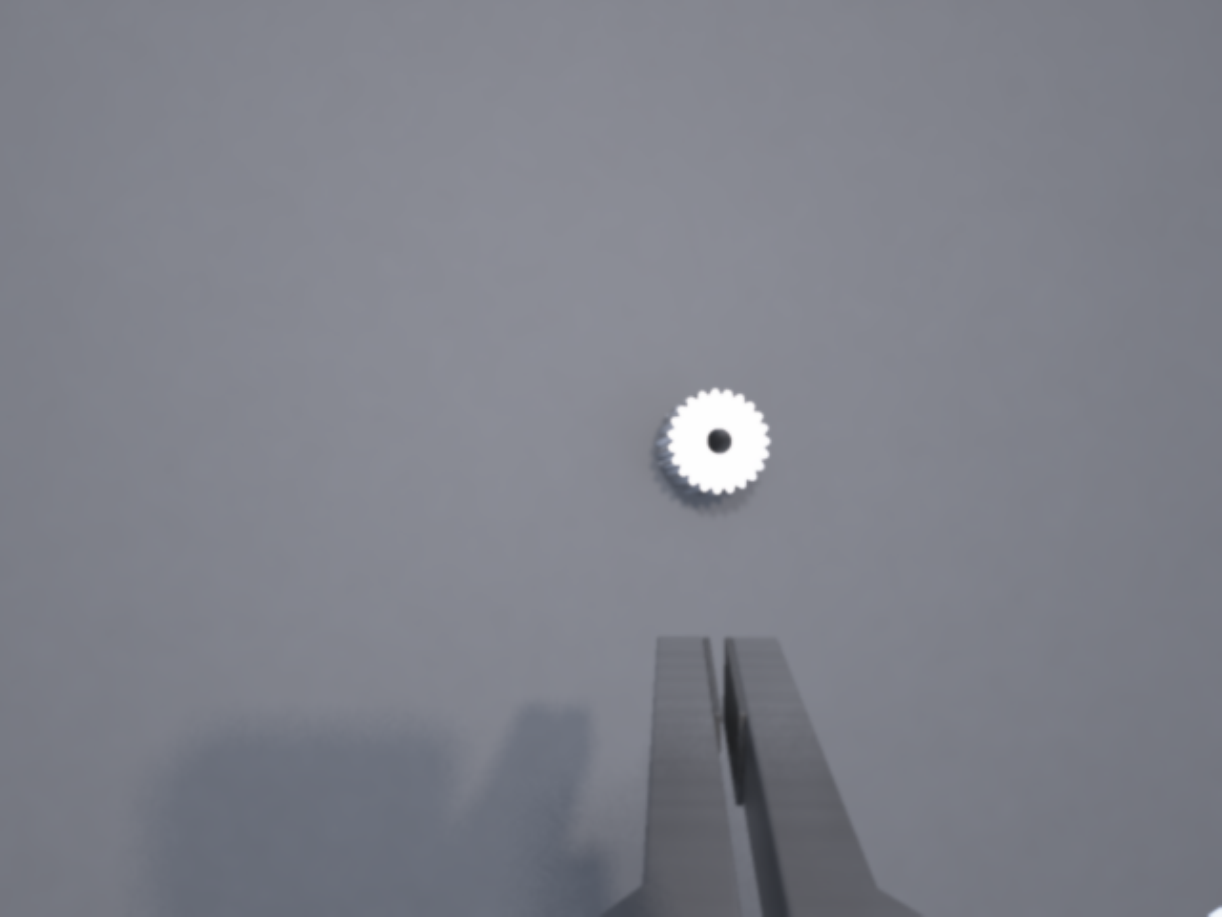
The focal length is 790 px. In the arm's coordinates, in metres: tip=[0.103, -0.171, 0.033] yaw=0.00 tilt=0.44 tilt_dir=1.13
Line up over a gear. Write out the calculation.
Gear: at (724, 438)
Spot straight below the gripper: (599, 599)
Offset right in the image ≈ 0.034 m
Offset up in the image ≈ 0.045 m
Image right, in the arm's axes = (cos(yaw), sin(yaw)) = (cos(0.00), sin(0.00)) = (1.000, 0.000)
Image up, in the arm's axes = (-sin(yaw), cos(yaw)) = (0.000, 1.000)
Move = offset right × image right + offset up × image up = 0.034 × (1.000, 0.000) + 0.045 × (0.000, 1.000) = (0.034, 0.045) m
New position = tip + move = (0.103, -0.171) + (0.034, 0.045) = (0.137, -0.126) m
Length of the move = √(0.034² + 0.045²) = 0.056 m
Already lined up (within 0.02 m)? 0.056 ≥ 0.02, so no
